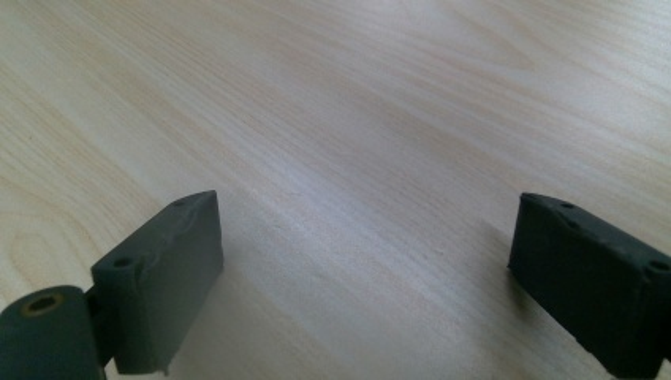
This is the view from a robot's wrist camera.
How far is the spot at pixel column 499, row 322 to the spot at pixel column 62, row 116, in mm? Around 162 millimeters.
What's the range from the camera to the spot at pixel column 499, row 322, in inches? It's about 3.7 inches away.
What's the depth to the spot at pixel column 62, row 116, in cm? It's about 12.6 centimeters away.
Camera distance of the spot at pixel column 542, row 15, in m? 0.151 meters.
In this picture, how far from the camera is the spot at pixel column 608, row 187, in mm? I'd say 112 millimeters.
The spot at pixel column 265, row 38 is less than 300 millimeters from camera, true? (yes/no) Yes
